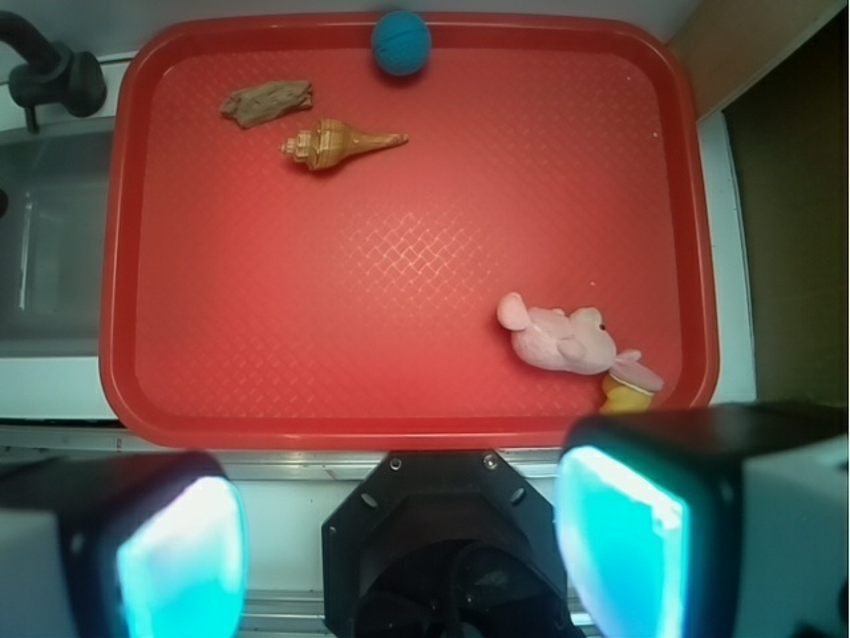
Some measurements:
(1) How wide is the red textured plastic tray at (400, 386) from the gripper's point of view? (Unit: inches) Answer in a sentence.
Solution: Edge to edge, the red textured plastic tray at (400, 386) spans 10.7 inches.
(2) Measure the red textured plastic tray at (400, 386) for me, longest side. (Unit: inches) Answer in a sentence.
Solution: Physically, the red textured plastic tray at (400, 386) is about 17.2 inches in length.
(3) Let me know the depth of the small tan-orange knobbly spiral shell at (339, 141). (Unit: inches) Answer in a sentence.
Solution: From the viewpoint of this photo, the small tan-orange knobbly spiral shell at (339, 141) is 12.2 inches away.
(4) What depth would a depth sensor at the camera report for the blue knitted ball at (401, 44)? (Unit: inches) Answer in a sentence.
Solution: The distance from the camera to the blue knitted ball at (401, 44) is 12.1 inches.
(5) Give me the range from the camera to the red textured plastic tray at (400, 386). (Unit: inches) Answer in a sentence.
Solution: Along the camera's viewing axis, the red textured plastic tray at (400, 386) is 12.2 inches out.
